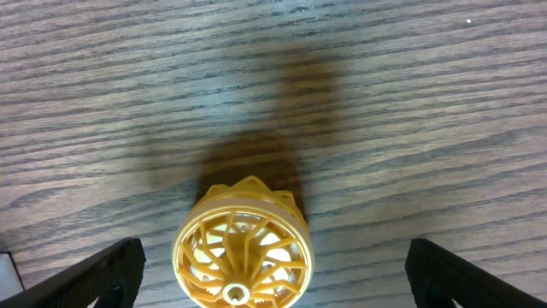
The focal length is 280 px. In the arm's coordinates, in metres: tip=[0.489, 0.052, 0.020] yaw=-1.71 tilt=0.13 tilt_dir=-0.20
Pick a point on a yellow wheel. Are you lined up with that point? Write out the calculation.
Yellow wheel: pixel (244, 244)
Spot straight below the gripper: (270, 254)
Offset right in the picture ~ -0.009 m
Offset up in the picture ~ 0.005 m
Picture right, in the arm's axes = (cos(yaw), sin(yaw)) = (cos(-1.71), sin(-1.71)) = (-0.139, -0.990)
Picture up, in the arm's axes = (-sin(yaw), cos(yaw)) = (0.990, -0.139)
Move = offset right * picture right + offset up * picture up = -0.009 * (-0.139, -0.990) + 0.005 * (0.990, -0.139) = (0.006, 0.008) m
Goal = tip + move = (0.489, 0.052) + (0.006, 0.008) = (0.495, 0.060) m
Distance to move = sqrt(0.006**2 + 0.008**2) = 0.010 m
Lined up (within 0.02 m)? 0.010 < 0.02, so yes
